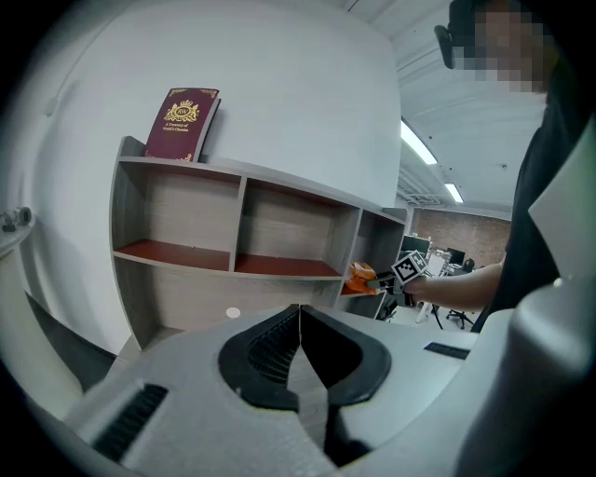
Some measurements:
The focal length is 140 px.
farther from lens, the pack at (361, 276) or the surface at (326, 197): The pack at (361, 276).
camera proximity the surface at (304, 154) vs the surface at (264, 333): The surface at (264, 333).
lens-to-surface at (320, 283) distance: 49.9 centimetres.
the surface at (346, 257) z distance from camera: 40.0 centimetres.
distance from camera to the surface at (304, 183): 43.4 centimetres.
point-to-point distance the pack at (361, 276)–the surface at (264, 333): 47.3 centimetres.
